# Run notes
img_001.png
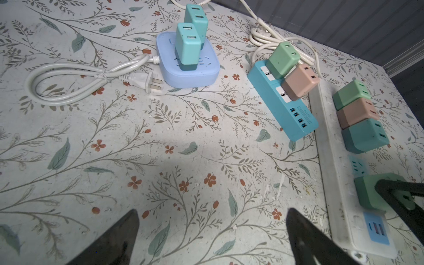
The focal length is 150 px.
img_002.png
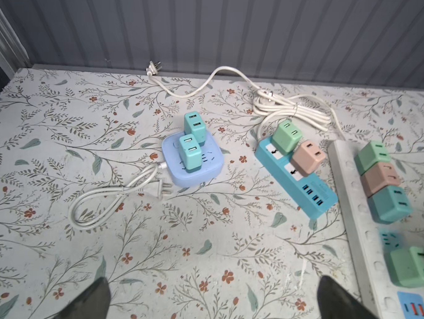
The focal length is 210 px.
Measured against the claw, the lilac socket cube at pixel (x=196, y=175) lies left.
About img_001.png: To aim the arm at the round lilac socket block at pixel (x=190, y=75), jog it 3.1 cm left and 5.8 cm up.
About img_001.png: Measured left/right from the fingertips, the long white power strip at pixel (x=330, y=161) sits 20.3 cm right.
